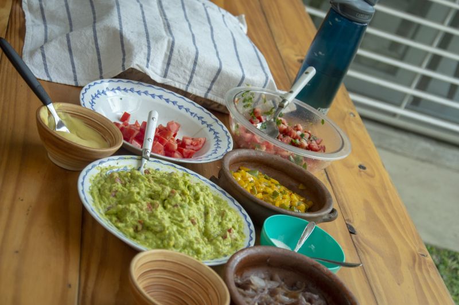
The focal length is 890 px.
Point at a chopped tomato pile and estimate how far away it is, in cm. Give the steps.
Pixel: (160, 137)
Endpoints: (115, 124), (199, 149)
Apparent size = √((199 - 115)² + (149 - 124)²) = 88 px
Real size ≈ 15.4 cm
Depth = focal length · real size / apparent size = 890 · 15.4 / 88 = 155.8 cm
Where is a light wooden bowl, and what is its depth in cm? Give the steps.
Pixel: (73, 149)
Endpoints: (41, 138), (122, 138)
Apparent size = 122 - 41 = 81 px
Real size ≈ 12.6 cm
Depth = focal length · real size / apparent size = 890 · 12.6 / 81 = 138.4 cm
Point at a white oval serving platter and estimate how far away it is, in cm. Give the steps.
Pixel: (152, 165)
Endpoints: (78, 178), (252, 224)
Apparent size = √((252 - 78)² + (224 - 178)²) = 180 px
Real size ≈ 27.8 cm
Depth = focal length · real size / apparent size = 890 · 27.8 / 180 = 137.5 cm
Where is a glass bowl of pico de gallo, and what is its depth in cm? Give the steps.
Pixel: (292, 125)
Endpoints: (226, 104), (348, 154)
Apparent size = √((348 - 226)² + (154 - 104)²) = 132 px
Real size ≈ 25.2 cm
Depth = focal length · real size / apparent size = 890 · 25.2 / 132 = 169.9 cm
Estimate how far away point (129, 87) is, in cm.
165.2
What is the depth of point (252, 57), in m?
1.86
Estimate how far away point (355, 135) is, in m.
1.96
